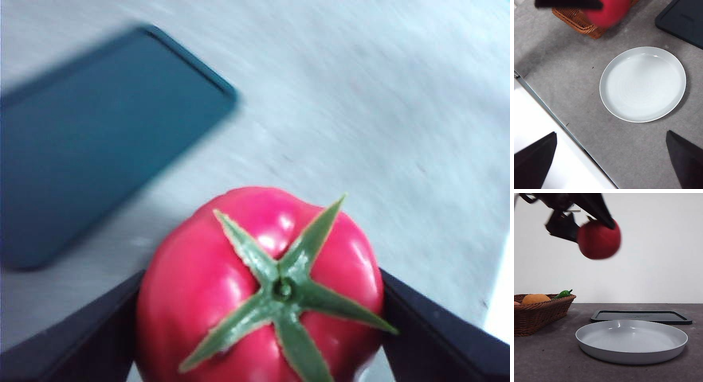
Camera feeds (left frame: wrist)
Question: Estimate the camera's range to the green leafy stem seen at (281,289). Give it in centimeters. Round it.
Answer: 10 cm

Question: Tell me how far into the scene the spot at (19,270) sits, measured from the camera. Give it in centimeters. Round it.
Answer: 28 cm

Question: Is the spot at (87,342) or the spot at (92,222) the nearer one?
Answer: the spot at (87,342)

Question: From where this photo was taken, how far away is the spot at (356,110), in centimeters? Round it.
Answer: 45 cm

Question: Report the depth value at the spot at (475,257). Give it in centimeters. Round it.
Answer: 39 cm

